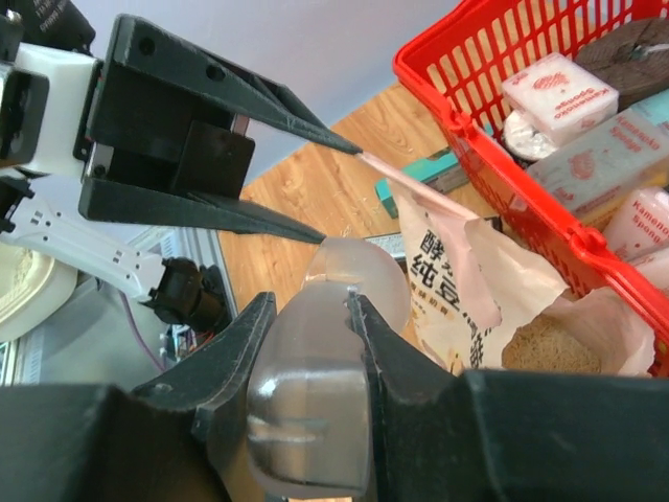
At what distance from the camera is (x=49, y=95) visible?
19.0cm

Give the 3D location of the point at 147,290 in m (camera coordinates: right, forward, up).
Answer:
(-0.254, 0.596, -0.053)

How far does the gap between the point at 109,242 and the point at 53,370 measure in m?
0.455

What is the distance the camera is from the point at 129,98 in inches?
8.16

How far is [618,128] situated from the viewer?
1.471 ft

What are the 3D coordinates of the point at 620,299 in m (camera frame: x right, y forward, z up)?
(0.186, 0.301, -0.032)

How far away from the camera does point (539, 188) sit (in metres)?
0.340

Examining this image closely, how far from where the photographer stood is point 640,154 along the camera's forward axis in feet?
1.393

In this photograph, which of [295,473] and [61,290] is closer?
[295,473]

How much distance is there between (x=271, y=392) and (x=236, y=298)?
673 mm

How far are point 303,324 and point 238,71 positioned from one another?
6.76 inches

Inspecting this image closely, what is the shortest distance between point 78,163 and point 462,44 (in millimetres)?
428

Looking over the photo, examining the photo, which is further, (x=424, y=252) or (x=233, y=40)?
(x=233, y=40)

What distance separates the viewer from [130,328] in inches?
32.16

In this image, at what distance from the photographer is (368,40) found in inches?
31.68

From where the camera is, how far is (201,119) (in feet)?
0.789

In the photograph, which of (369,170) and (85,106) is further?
(369,170)
